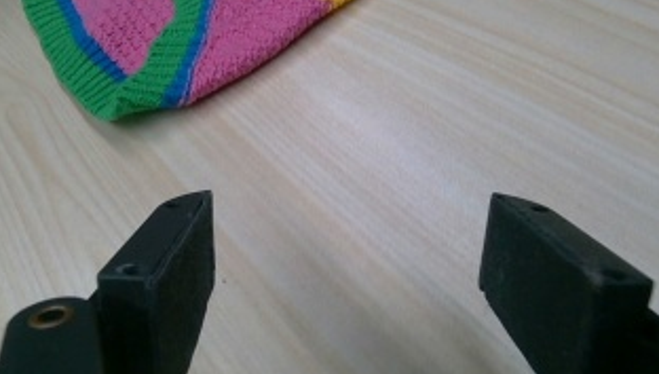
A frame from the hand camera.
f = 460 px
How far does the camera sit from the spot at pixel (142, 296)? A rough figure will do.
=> 64 millimetres.
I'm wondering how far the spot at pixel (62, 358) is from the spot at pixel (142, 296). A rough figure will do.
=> 12 millimetres.
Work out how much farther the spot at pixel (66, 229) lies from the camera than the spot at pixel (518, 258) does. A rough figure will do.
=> 78 millimetres.
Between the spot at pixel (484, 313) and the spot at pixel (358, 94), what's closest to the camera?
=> The spot at pixel (484, 313).
